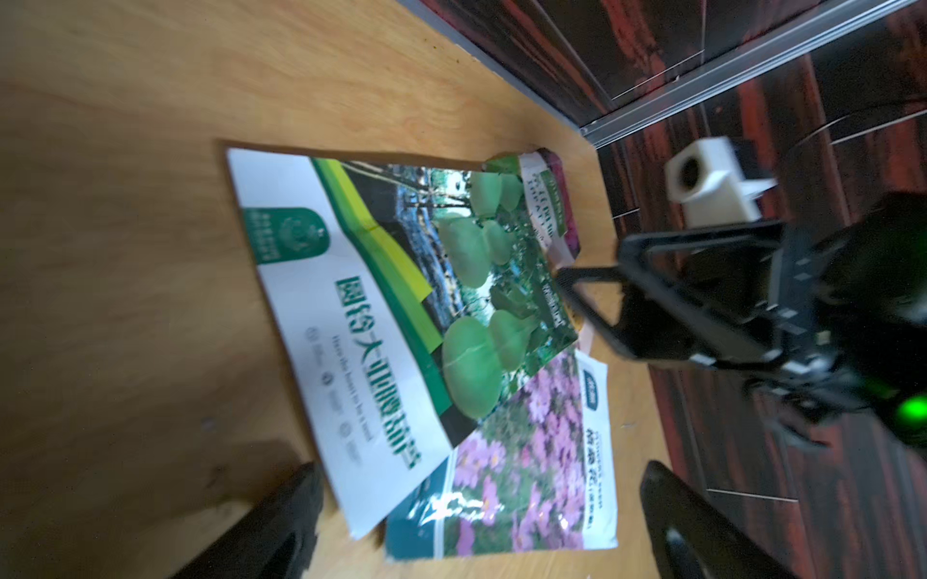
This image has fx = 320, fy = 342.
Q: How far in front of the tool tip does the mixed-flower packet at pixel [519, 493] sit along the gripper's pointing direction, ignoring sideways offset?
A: 35 millimeters more.
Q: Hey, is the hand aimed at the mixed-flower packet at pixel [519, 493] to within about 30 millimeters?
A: no
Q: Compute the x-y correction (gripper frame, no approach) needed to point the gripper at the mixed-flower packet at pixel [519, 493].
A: The gripper should go 21 millimeters to the right and 61 millimeters down.
